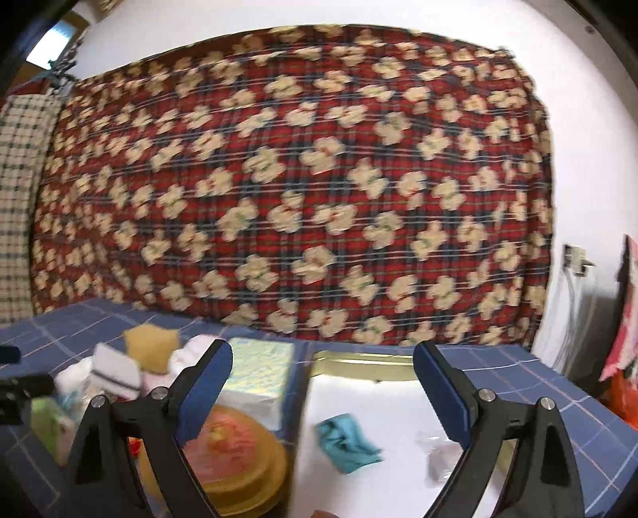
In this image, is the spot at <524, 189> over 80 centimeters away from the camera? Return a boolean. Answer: false
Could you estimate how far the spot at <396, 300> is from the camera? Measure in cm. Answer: 48.3
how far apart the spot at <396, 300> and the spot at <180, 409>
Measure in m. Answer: 0.466
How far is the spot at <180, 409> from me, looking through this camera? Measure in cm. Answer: 6.1
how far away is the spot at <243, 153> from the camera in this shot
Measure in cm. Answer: 41.1
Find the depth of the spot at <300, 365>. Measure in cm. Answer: 37.5
